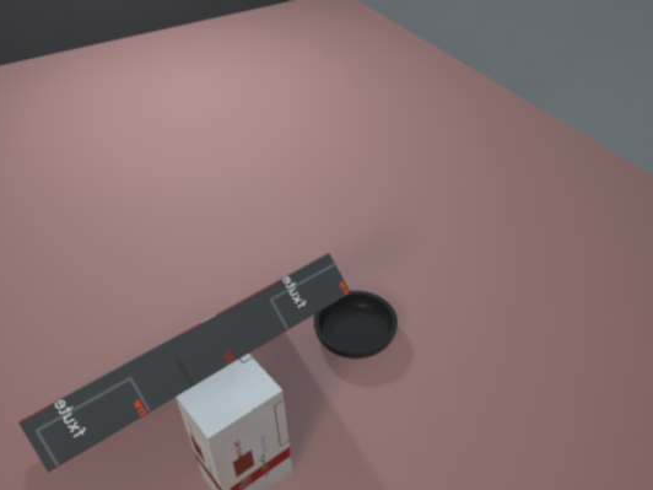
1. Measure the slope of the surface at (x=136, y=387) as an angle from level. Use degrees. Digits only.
41
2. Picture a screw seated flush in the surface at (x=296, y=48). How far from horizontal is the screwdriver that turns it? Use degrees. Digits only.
90
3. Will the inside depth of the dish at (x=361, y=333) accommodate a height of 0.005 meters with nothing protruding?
Yes
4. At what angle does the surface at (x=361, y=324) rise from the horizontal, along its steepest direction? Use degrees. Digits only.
0
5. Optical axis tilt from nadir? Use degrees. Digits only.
49
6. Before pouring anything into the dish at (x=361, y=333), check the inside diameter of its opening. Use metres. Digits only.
0.055
